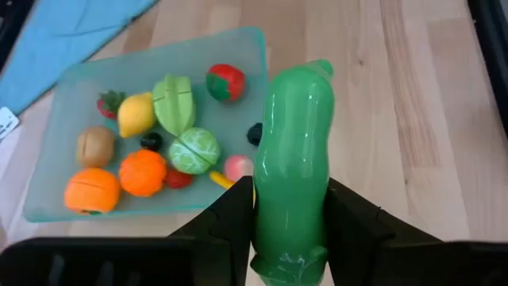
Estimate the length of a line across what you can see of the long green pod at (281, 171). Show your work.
Physical span ≈ 2.5 cm
Opposite edges: (254, 170), (329, 174)
Apparent span = √((329 − 254)² + (174 − 170)²) = 75 px
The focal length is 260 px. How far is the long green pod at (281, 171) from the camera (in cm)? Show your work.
Distance from the camera = focal length × physical span ÷ apparent span = 260 × 2.5 ÷ 75 = 8.7 cm
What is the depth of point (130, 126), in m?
0.306
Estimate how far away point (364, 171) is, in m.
0.257
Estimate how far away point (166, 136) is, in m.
0.322
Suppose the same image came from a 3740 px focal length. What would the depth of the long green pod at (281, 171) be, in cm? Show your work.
Distance from the camera = focal length × physical span ÷ apparent span = 3740 × 2.5 ÷ 75 = 124.7 cm
